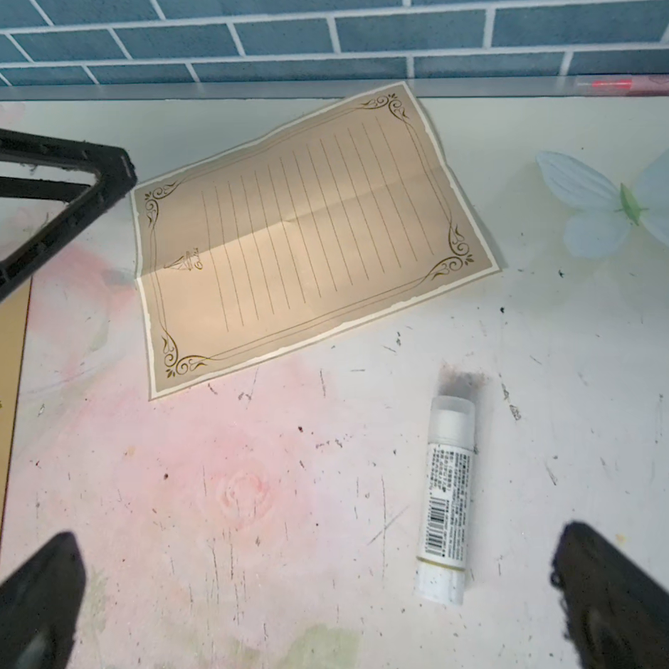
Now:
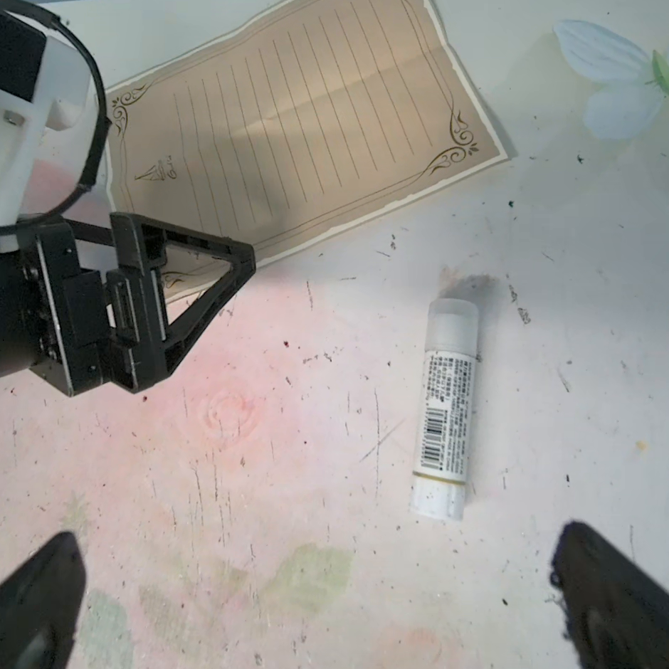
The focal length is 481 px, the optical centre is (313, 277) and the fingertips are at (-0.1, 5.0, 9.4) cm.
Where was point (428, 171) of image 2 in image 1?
[429, 276]
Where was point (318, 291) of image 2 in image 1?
[330, 380]
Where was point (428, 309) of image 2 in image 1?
[430, 403]
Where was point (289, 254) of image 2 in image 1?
[304, 344]
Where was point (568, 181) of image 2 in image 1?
[551, 292]
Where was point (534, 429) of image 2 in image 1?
[525, 519]
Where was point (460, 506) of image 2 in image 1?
[460, 591]
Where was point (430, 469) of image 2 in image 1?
[434, 555]
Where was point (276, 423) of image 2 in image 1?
[290, 504]
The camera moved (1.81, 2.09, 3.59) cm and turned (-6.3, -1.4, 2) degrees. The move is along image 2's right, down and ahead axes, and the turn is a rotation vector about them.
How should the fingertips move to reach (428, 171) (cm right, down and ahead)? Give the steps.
Match in image 1: (429, 276)
Lens distortion: small, but non-square pixels can throw off triangulation
Depth ~ 29.5 cm
Right of the camera ~ 7.1 cm
Down from the camera ~ -6.1 cm
Offset = (right, down, depth) - fingertips = (7.1, -6.1, 29.5) - (-0.1, 5.0, 9.4) = (7.2, -11.1, 20.1) cm
Between the fingers? no
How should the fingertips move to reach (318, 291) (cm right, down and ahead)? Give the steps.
Match in image 1: (330, 380)
Lens distortion: small, but non-square pixels can throw off triangulation
Depth ~ 29.1 cm
Right of the camera = (x - centre x) * depth / focal length = (318 - 313) * 29.1 / 481 = 0.3 cm
Down from the camera = (y - centre y) * depth / focal length = (291 - 277) * 29.1 / 481 = 0.8 cm
Offset = (right, down, depth) - fingertips = (0.3, 0.8, 29.1) - (-0.1, 5.0, 9.4) = (0.4, -4.2, 19.7) cm
Between the fingers? no
